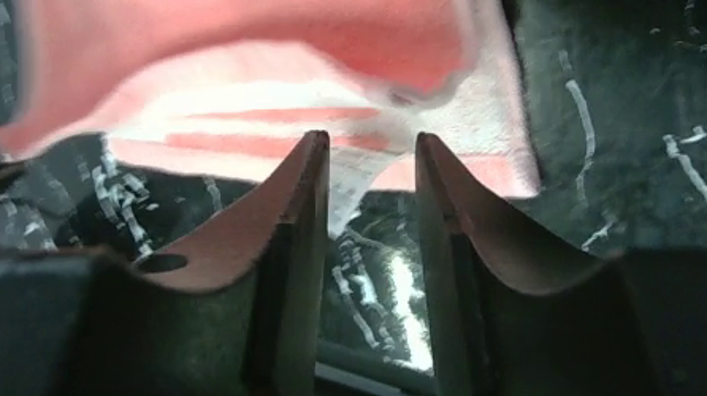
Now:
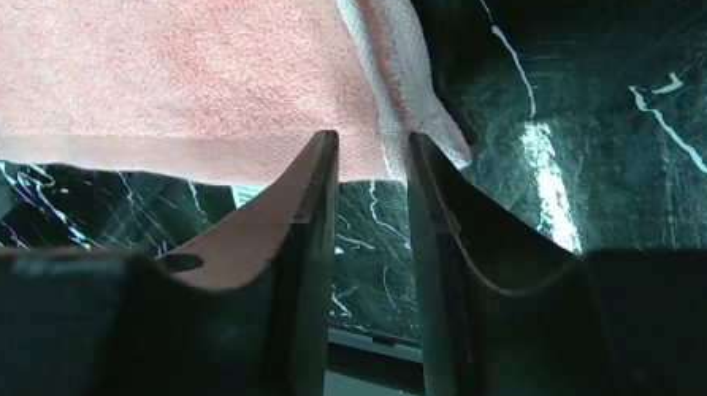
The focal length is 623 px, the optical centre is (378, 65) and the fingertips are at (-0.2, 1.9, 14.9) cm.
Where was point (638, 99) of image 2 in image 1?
[670, 146]
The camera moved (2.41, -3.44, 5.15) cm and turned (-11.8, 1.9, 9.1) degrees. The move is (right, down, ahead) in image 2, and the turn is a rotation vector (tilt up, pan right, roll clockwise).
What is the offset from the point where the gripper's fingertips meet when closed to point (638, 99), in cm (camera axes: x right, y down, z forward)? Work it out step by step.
In image 1: (670, 146)
Lens distortion: small
Without the rotation = (670, 146) rotated by (11.8, -1.9, -9.1) degrees = (645, -28)
Parallax in y = -28 - 99 = -127 px
Pixels from centre = -28 - 65 = -93 px
Depth = (focal length * move down - pixels from centre * move ahead) / parallax = (623 * (-3.44) - (-93) * 5.15) / (-127) = (-2143.12 - (-478.95)) / (-127) = -1664.17 / (-127) = 13.1 cm
Right of the camera = (x - centre x) * depth / focal length = (638 - 378) * 13.1 / 623 = 5.5 cm
Down from the camera = (y - centre y) * depth / focal length = (99 - 65) * 13.1 / 623 = 0.7 cm
From the fingertips = (right, down, depth) - fingertips = (5.5, 0.7, 13.1) - (-0.2, 1.9, 14.9) = (5.7, -1.2, -1.8) cm
Between the fingers? no
